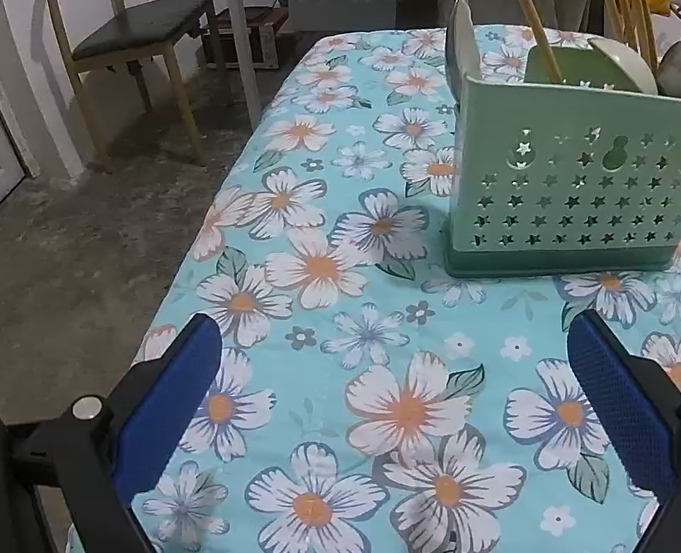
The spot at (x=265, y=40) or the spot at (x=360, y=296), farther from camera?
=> The spot at (x=265, y=40).
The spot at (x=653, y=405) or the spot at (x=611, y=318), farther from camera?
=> The spot at (x=611, y=318).
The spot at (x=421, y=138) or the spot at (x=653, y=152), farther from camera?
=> The spot at (x=421, y=138).
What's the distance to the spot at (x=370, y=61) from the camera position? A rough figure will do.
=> 19 inches.
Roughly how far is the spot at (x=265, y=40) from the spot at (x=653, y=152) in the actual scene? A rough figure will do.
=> 62 inches.
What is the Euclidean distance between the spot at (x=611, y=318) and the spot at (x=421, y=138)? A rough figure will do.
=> 9 inches.
